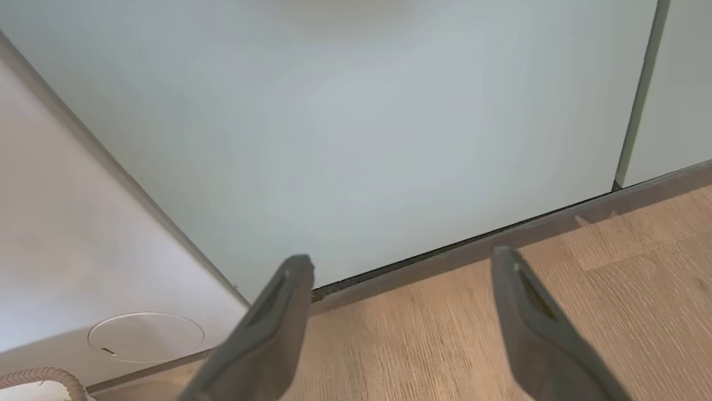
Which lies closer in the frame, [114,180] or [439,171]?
[114,180]

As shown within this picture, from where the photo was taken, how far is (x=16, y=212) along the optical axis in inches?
13.38

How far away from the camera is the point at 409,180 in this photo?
1.273ft

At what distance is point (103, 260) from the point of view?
15.48 inches

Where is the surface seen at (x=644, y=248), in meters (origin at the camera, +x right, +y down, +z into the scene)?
(0.356, 0.060, 0.495)

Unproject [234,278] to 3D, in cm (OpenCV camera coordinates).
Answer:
(-11.8, 7.8, 44.2)

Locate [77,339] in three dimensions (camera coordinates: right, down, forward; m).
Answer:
(-0.286, 0.144, 0.470)

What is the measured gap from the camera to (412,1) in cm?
27.5

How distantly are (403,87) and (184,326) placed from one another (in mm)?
355

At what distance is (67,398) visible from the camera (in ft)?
1.445

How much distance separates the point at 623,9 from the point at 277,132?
0.273m

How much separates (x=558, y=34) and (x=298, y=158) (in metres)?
0.218

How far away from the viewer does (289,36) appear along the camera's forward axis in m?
0.279

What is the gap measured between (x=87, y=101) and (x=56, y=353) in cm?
33.0

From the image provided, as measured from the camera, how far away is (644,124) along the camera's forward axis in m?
0.391

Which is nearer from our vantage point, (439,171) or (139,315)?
(439,171)

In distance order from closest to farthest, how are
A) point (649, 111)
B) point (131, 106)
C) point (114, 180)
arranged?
point (131, 106)
point (114, 180)
point (649, 111)

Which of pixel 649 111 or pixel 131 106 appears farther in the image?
pixel 649 111

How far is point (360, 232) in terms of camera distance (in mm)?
427

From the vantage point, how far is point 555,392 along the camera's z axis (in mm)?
70

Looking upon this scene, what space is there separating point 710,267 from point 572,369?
0.540 meters

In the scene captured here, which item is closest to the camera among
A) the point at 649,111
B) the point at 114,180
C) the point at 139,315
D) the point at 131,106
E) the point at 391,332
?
the point at 131,106

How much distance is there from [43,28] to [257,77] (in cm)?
11.7
